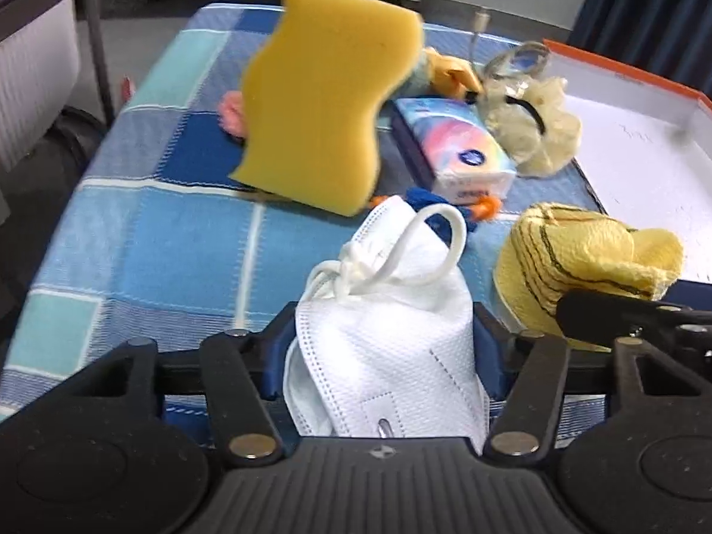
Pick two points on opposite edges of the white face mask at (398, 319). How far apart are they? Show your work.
Real size ≈ 5.1 cm
Edge pixels: (296, 311), (473, 326)
Apparent size = sqrt((473 - 296)^2 + (326 - 311)^2) = 178 px
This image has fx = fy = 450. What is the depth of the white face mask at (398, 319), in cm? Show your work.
Depth = focal length * real size / apparent size = 450 * 5.1 / 178 = 12.9 cm
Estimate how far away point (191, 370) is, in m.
0.087
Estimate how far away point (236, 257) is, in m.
0.178
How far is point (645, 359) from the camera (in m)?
0.083
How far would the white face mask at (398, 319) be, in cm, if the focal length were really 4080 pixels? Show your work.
Depth = focal length * real size / apparent size = 4080 * 5.1 / 178 = 116.9 cm
